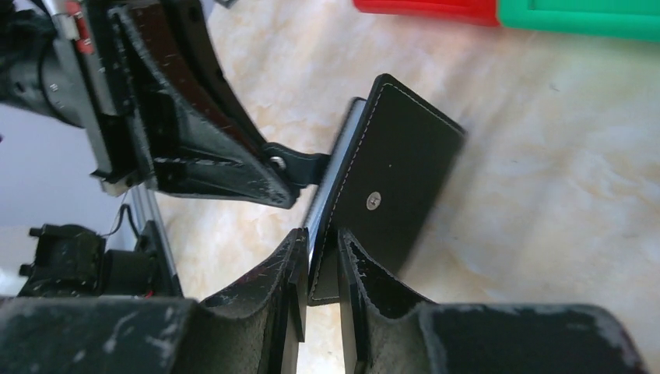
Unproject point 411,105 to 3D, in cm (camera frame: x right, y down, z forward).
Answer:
(3.7, -3.8, 15.3)

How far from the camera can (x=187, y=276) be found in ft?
1.400

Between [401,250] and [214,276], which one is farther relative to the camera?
[214,276]

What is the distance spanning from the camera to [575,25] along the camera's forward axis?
0.137 meters

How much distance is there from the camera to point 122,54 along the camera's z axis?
15.0cm

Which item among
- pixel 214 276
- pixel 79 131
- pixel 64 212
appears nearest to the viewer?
pixel 214 276

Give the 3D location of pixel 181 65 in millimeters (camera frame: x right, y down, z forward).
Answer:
(-73, -60, 164)

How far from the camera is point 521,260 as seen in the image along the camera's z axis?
0.530 ft

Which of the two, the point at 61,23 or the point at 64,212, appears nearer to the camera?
the point at 61,23

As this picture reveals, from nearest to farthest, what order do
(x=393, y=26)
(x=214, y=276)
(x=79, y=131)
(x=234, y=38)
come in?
(x=393, y=26) → (x=214, y=276) → (x=234, y=38) → (x=79, y=131)

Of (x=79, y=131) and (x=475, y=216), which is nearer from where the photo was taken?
(x=475, y=216)

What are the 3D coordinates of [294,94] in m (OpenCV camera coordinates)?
(-0.036, -0.094, 0.336)

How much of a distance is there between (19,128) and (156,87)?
604mm

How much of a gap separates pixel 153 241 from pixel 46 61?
38.8cm

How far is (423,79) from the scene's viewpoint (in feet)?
0.743

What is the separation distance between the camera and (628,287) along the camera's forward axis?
0.435 ft

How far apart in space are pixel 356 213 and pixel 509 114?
102 mm

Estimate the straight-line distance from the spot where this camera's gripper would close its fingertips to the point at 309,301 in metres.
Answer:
0.030

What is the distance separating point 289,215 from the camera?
30.1 centimetres

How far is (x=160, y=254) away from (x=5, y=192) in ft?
1.224

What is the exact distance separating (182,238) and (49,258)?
0.144 m

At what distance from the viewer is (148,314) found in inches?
1.30

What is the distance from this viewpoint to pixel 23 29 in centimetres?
18.0

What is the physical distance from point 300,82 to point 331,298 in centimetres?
23.6

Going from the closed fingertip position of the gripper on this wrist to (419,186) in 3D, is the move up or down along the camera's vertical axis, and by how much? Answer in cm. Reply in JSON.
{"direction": "up", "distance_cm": 2.2}

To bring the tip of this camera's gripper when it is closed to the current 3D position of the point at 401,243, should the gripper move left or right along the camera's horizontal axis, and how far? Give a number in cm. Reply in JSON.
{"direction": "right", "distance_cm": 4.3}

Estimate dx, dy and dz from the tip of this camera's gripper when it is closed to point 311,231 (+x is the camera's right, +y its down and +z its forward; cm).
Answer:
(-0.4, -0.1, 0.2)
